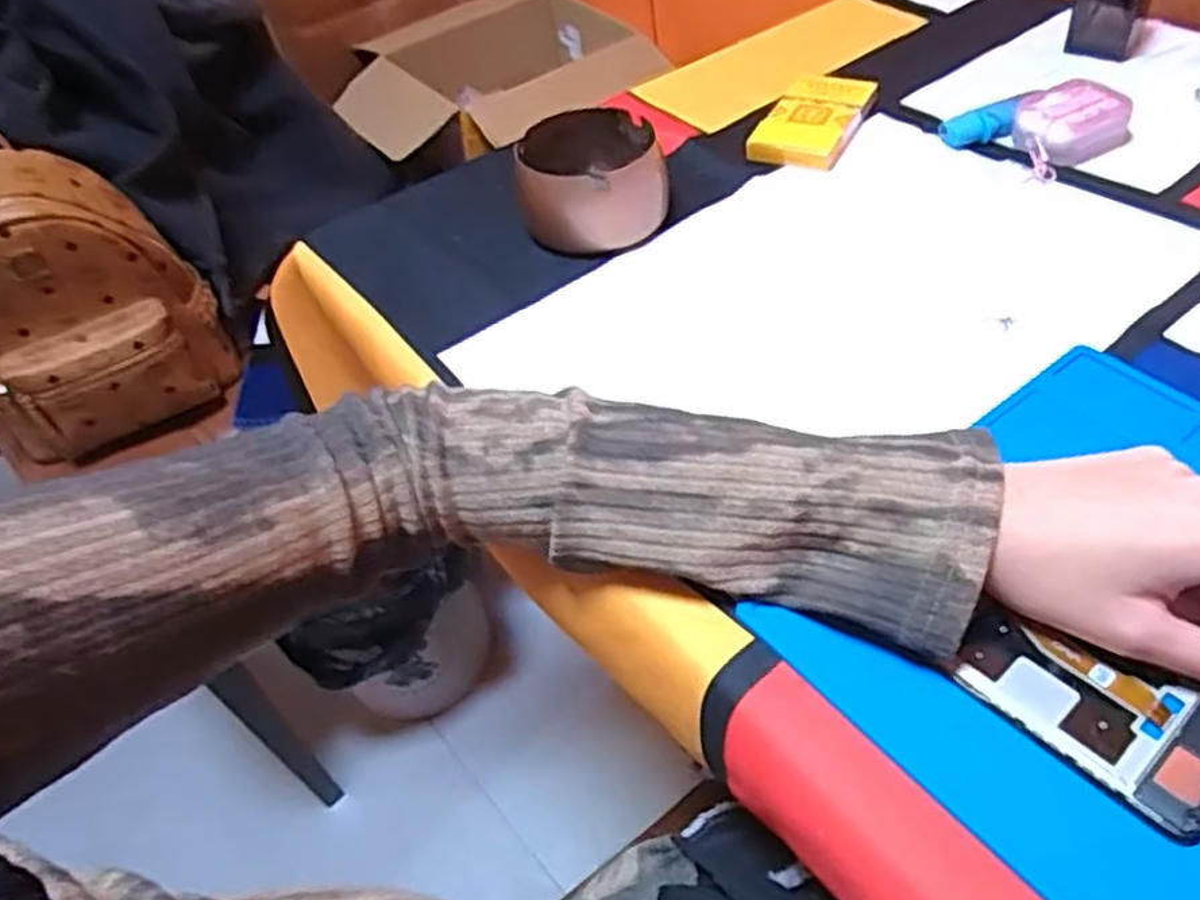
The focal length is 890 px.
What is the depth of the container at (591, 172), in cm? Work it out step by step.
Edges: (515, 179), (669, 179)
Actual span: about 9.1 cm
Apparent span = 669 - 515 = 154 px
Depth = focal length * actual span / apparent span = 890 * 9.1 / 154 = 52.6 cm
